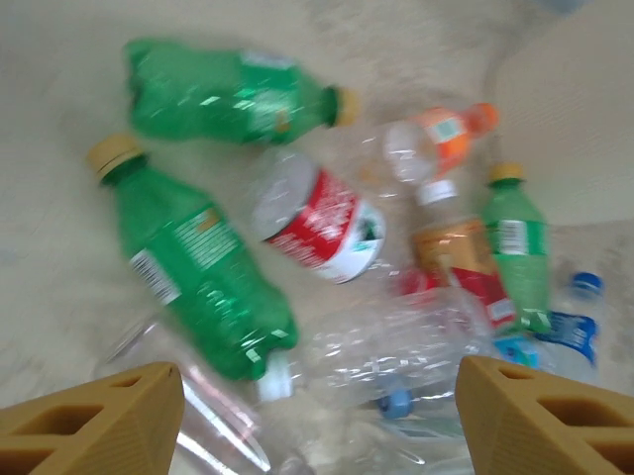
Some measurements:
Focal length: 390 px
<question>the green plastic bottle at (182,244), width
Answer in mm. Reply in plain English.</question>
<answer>Probably around 54 mm.</answer>
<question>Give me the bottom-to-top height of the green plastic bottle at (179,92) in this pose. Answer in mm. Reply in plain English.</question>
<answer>It's 61 mm tall.</answer>
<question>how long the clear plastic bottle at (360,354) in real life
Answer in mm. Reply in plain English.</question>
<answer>I'd guess 169 mm.</answer>
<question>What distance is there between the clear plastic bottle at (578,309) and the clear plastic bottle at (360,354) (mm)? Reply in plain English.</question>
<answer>I'd say 338 mm.</answer>
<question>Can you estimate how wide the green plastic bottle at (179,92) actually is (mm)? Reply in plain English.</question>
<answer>That'd be about 58 mm.</answer>
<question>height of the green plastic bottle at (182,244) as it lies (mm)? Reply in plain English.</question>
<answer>It's 61 mm tall.</answer>
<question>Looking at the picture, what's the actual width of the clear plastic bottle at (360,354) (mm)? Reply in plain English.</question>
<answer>67 mm or so.</answer>
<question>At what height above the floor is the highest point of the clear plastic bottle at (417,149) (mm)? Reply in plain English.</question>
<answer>Its top is 60 mm up.</answer>
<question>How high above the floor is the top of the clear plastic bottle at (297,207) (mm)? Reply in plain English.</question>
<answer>It reaches 75 mm.</answer>
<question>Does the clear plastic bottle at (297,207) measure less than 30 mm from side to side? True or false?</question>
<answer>false</answer>
